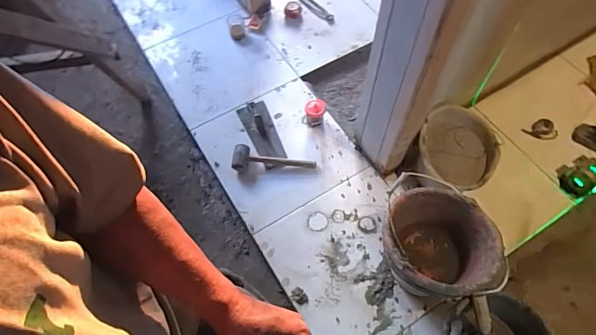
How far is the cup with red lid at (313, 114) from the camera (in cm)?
152.4
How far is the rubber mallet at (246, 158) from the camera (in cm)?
143.6
